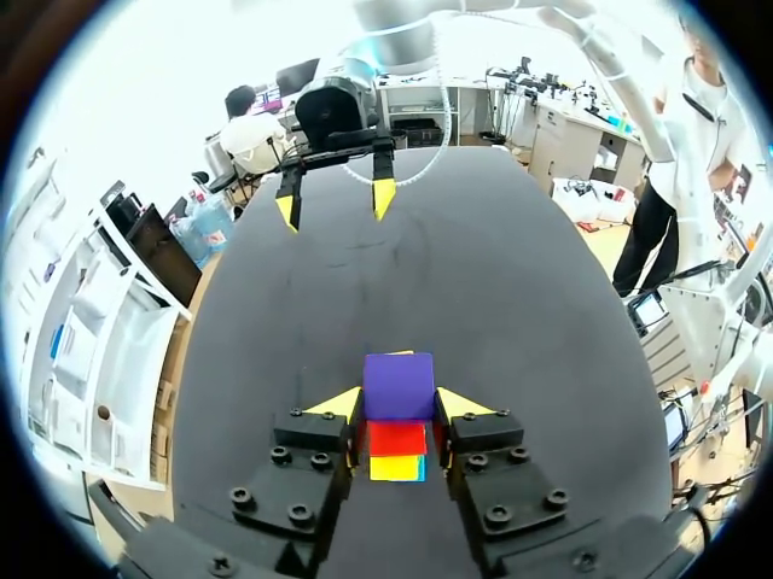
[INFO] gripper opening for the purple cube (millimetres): 31
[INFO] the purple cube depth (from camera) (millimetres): 106
